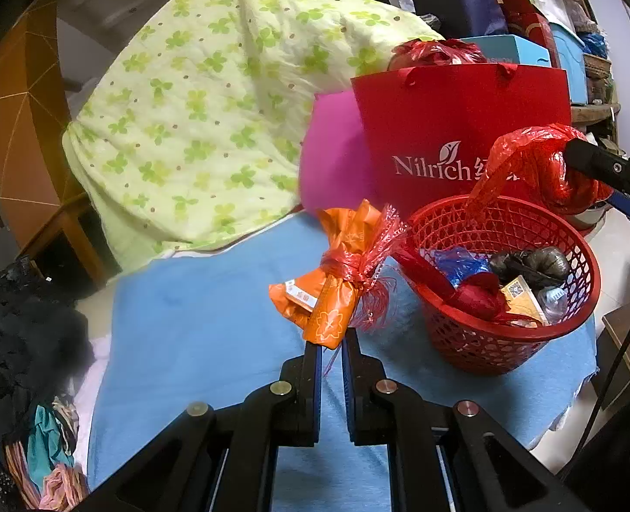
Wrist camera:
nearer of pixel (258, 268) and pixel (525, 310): pixel (525, 310)
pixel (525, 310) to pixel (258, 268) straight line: 55.9cm
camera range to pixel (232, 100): 91.1cm
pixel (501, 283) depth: 27.1cm
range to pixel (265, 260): 66.0cm
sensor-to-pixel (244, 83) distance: 89.2cm
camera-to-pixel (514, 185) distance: 30.0cm
